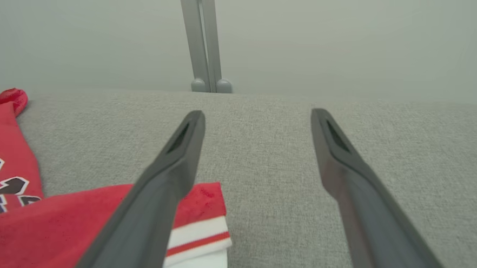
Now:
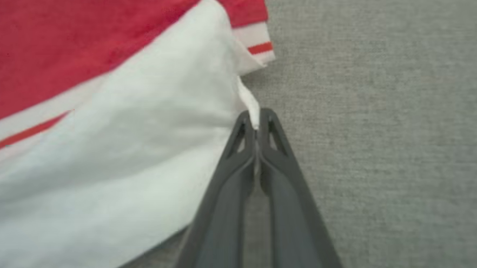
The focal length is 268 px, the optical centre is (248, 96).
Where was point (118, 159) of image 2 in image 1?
out of view
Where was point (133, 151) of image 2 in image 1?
out of view
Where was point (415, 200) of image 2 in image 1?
out of view
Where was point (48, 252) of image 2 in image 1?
out of view
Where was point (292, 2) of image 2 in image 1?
[287, 241]
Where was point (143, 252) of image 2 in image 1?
out of view
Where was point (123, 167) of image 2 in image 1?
out of view
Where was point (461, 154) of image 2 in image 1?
out of view
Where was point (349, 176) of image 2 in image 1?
out of view
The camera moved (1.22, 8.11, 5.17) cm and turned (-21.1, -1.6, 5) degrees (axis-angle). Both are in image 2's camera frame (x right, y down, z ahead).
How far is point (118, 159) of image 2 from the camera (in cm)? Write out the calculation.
In image 1: out of view, so can't triangulate
Estimated depth: about 8.8 cm
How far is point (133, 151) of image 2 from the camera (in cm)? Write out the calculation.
In image 1: out of view, so can't triangulate
Estimated depth: about 9.0 cm
